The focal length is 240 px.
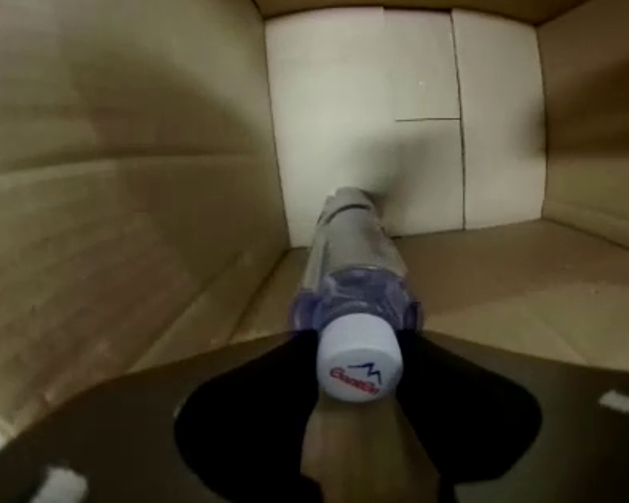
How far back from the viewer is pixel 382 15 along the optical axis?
0.497 ft

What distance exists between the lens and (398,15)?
5.86 inches

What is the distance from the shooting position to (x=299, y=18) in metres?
0.164

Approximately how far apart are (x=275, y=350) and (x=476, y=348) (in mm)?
64

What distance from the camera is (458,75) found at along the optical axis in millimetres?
160

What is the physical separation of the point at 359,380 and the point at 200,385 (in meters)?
0.055

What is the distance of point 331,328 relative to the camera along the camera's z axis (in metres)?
0.090

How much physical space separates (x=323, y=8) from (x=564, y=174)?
28.5cm

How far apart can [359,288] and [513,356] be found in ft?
0.195

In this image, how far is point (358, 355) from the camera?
0.079 m

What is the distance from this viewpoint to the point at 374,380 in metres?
0.082

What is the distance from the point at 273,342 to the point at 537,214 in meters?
0.283

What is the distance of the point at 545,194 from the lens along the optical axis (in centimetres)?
18.2

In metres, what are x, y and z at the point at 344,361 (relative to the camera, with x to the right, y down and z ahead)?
(0.009, 0.038, 0.081)

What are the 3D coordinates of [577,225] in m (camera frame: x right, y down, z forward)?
(0.243, -0.016, 0.146)

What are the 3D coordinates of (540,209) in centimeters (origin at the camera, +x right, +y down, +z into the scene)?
(24.2, -3.9, 19.0)

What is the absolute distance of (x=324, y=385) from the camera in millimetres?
87
